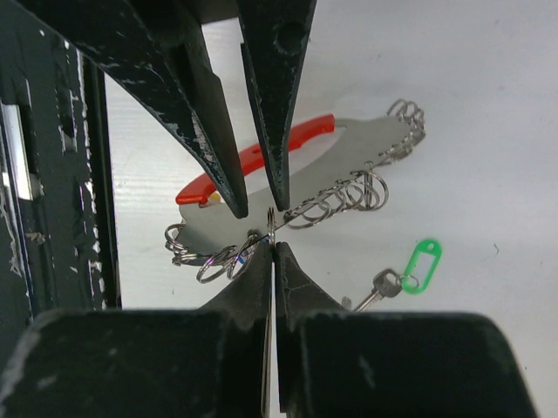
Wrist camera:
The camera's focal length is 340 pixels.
Measured point to point, the surface at (75, 150) and the surface at (71, 188) are 30 mm apart.
Of the surface at (270, 116) and the surface at (432, 171), the one in front from the camera's view is the surface at (270, 116).
The camera is separated from the surface at (524, 196) by 260 mm.
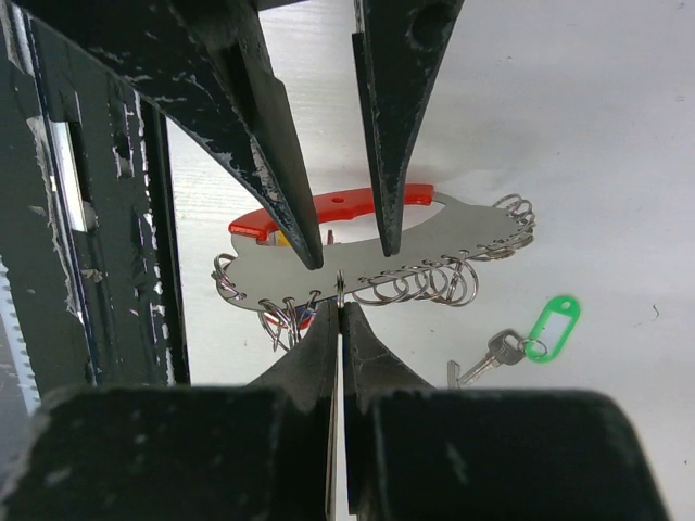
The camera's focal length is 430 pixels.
Measured point to point, the surface at (326, 112) and the surface at (248, 202) are 72 mm apart.
Of the surface at (326, 112) and the surface at (305, 436), the one in front from the camera's view is the surface at (305, 436).
The camera is separated from the surface at (21, 136) by 255 mm.
